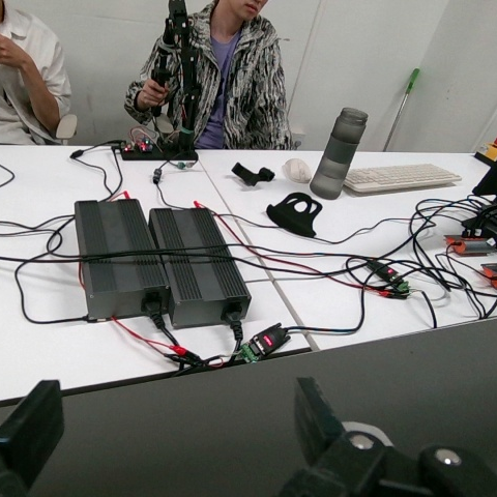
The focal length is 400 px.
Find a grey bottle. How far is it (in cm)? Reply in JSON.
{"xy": [337, 153], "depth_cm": 95.6}
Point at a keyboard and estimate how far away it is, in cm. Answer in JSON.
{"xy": [414, 178], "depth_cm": 116.8}
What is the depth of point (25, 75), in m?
1.196
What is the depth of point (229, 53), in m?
1.437
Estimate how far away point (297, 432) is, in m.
0.147
